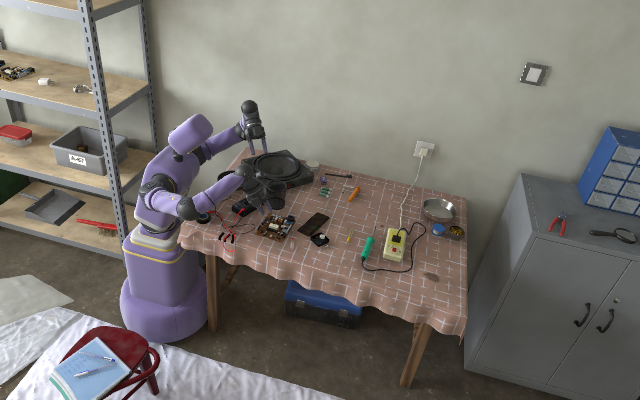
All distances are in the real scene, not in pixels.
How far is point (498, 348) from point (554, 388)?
35.8 cm

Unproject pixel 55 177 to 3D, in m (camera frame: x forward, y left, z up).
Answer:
(2.352, 1.320, 0.112)

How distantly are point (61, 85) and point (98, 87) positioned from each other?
38.0 cm

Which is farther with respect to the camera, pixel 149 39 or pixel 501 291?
pixel 149 39

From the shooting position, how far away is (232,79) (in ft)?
7.460

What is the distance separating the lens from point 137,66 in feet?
7.751

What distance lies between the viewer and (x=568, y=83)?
6.282ft

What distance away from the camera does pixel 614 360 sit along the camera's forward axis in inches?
80.90

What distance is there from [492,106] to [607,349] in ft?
3.800

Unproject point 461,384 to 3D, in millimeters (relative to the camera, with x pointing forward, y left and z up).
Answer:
(2261, -679, -885)

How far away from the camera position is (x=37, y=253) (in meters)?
2.624

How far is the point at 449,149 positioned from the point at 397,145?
0.241m

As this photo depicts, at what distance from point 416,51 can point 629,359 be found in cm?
160.9

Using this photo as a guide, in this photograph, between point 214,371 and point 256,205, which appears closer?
point 256,205

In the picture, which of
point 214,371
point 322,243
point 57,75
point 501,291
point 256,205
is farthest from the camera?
point 57,75

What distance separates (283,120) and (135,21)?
0.833m

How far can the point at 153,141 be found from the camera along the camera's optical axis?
258.0 cm

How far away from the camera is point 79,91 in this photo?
85.81 inches

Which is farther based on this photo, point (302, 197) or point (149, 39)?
point (149, 39)

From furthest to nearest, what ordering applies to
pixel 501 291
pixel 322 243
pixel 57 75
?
pixel 57 75 → pixel 501 291 → pixel 322 243

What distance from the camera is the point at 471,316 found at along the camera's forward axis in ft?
7.948

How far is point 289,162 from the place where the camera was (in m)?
2.222

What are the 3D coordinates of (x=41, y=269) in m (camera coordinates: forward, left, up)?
(2.535, 1.498, -0.374)
